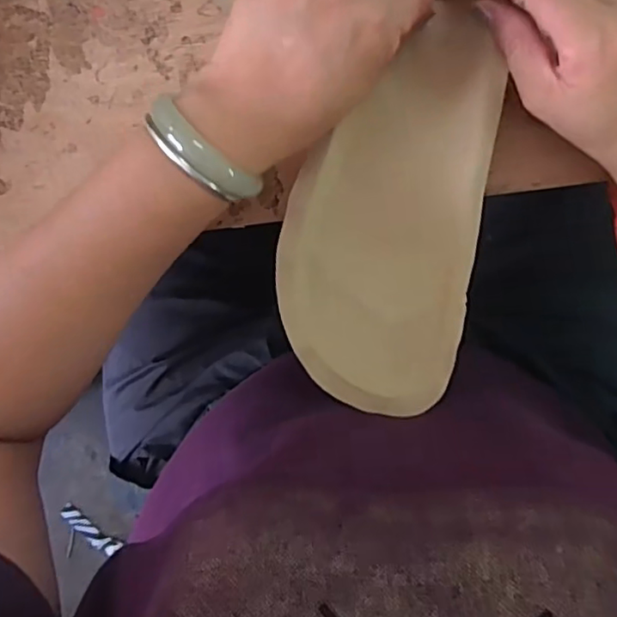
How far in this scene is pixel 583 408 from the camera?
0.43 metres

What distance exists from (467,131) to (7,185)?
283 millimetres

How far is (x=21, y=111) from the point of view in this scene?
0.35 meters

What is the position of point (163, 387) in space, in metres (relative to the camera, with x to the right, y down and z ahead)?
(-0.126, 0.061, 0.507)

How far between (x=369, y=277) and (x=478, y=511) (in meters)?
0.14

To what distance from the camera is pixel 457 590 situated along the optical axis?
0.719ft

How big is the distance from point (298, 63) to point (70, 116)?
0.574 ft

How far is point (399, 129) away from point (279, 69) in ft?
0.29

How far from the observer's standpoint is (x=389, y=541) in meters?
0.23

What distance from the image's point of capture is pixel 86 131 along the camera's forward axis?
346mm

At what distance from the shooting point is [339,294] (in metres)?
0.34

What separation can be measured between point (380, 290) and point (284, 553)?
0.16 m

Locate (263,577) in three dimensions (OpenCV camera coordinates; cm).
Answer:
(-1.7, 8.5, 21.3)

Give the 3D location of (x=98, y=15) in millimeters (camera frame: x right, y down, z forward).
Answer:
(-134, -187, 333)

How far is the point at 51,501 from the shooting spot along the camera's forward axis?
1.18m

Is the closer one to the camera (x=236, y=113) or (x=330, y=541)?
(x=330, y=541)

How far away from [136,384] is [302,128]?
0.33m

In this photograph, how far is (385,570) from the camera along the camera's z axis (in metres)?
0.22

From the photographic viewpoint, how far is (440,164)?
0.32 meters
